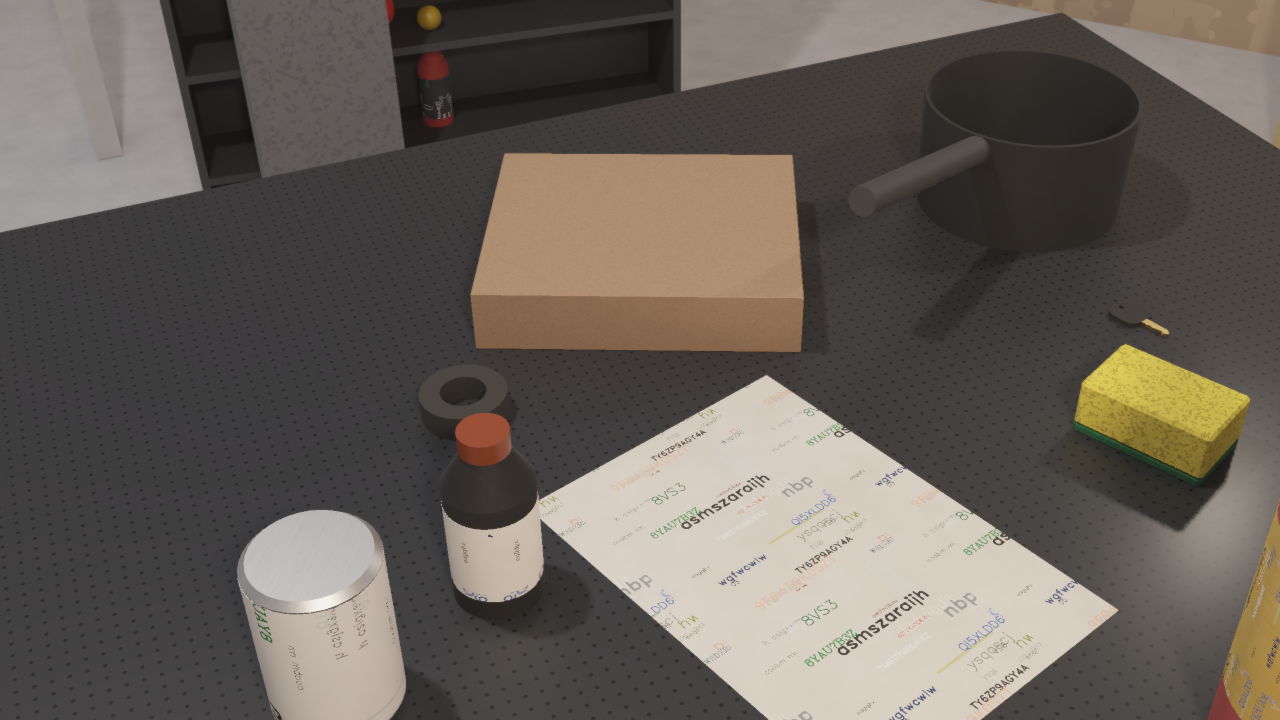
> Of the can seen at (323,618) and the sponge seen at (1161,414), which has the smaller depth?
the can
> Of pixel (190,311) and pixel (6,537), which has the smaller depth?
pixel (6,537)
> Of pixel (512,597) and pixel (809,211), which has the smaller depth?
pixel (512,597)
> Of pixel (1053,123) and pixel (915,544), which has the smaller depth?
pixel (915,544)
> How far is pixel (1121,104) from where the picture was taken? No need to be exact. Don't use digits.
one hundred nineteen centimetres
